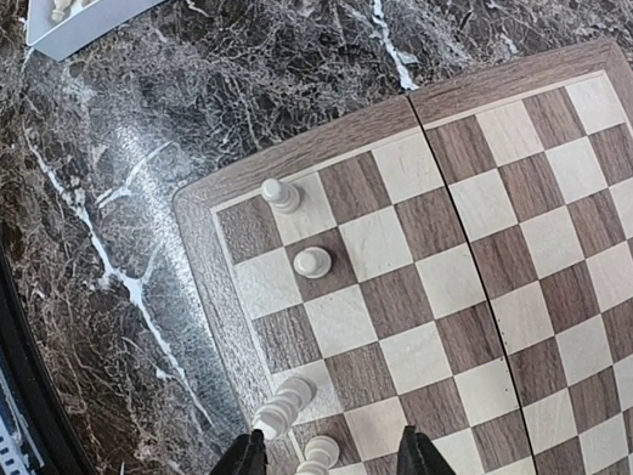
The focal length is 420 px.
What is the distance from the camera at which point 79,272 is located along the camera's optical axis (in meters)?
0.265

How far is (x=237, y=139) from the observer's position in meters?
0.251

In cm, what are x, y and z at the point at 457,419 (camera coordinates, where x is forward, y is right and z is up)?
(19.2, 7.2, -9.4)

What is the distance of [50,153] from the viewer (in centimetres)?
27.9

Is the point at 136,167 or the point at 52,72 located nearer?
the point at 136,167

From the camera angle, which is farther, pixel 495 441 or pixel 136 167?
pixel 136 167

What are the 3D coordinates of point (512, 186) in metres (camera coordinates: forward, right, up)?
(0.196, 0.100, 0.026)

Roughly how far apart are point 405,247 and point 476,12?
165mm

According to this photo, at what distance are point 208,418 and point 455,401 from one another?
150 millimetres

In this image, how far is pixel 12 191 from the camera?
285 millimetres

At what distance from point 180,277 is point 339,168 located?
12.0cm

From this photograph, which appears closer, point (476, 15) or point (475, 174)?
point (475, 174)

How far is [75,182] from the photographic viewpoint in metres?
0.272

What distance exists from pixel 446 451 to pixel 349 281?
0.105m

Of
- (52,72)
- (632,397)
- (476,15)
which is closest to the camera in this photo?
(632,397)

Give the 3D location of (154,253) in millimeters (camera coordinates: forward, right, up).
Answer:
(255, -104, -10)

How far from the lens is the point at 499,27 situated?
0.227 metres

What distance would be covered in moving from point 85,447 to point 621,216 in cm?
38.9

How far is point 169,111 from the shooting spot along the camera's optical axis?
26.1 centimetres

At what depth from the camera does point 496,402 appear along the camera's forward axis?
0.189 m

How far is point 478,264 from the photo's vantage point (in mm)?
196

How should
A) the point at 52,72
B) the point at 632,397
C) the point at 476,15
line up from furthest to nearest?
1. the point at 52,72
2. the point at 476,15
3. the point at 632,397

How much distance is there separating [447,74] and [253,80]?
122 mm
